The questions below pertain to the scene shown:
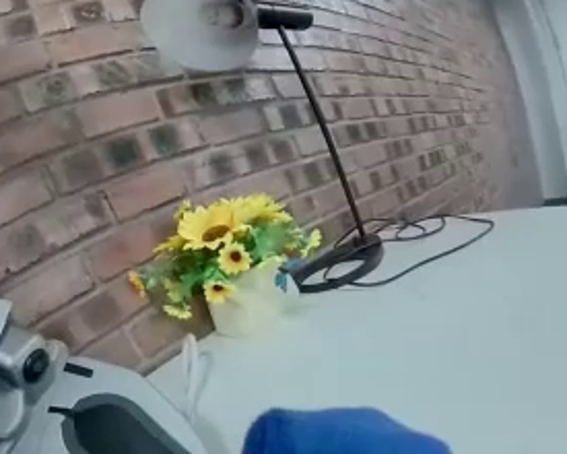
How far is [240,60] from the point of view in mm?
470

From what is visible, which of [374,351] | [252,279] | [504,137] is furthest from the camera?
[504,137]

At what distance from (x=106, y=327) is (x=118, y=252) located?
0.328 ft

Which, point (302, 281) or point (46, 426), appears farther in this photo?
point (302, 281)

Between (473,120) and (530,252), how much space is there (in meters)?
1.378

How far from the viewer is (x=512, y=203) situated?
5.912 ft

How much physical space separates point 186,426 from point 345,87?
799 mm

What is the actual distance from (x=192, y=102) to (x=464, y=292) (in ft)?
1.569

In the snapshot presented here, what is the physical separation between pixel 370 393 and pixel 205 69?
487 mm

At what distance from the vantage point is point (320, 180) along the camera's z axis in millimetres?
665

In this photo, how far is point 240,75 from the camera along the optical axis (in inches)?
22.98

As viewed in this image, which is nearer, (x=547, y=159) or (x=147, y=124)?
(x=147, y=124)

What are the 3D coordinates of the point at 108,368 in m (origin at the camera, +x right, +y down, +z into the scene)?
(-0.108, 0.078, 0.161)

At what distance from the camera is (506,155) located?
181.1 cm

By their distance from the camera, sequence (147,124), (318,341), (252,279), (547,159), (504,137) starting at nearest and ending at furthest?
(318,341) → (252,279) → (147,124) → (504,137) → (547,159)

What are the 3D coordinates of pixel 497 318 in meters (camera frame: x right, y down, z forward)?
(0.178, 0.065, 0.218)

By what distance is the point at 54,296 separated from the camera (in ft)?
1.108

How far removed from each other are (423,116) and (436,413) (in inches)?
42.97

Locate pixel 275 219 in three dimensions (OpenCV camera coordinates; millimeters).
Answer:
(-10, -9, 387)

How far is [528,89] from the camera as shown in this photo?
264.6cm

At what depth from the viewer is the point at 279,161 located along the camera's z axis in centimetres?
60.5

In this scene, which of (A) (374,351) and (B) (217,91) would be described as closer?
(A) (374,351)

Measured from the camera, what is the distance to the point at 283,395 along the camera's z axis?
0.739ft
